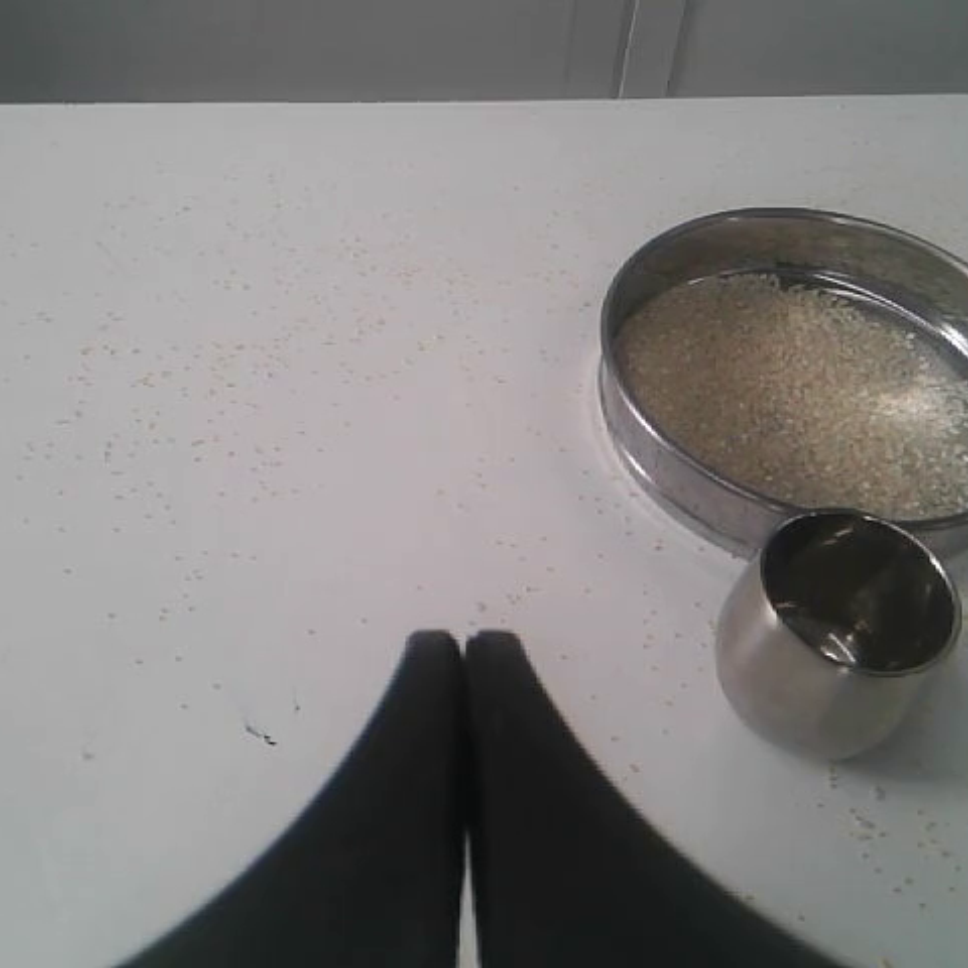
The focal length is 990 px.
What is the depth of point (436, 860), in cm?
7.2
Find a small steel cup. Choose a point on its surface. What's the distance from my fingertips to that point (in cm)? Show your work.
Where the fingertips would meet: at (460, 703), depth ≈ 12.0 cm
Small steel cup: at (841, 616), depth ≈ 38.9 cm
Ahead = object depth - fingertip depth = 38.9 - 12.0 = 26.9 cm
Right of the fingertips ≈ 15.2 cm
Down from the fingertips ≈ 3.7 cm
Distance = sqrt(ahead^2 + right^2 + down^2) = sqrt(26.9^2 + 15.2^2 + 3.7^2) = 31.1 cm
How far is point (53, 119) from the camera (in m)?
0.649
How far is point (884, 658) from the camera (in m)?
0.366
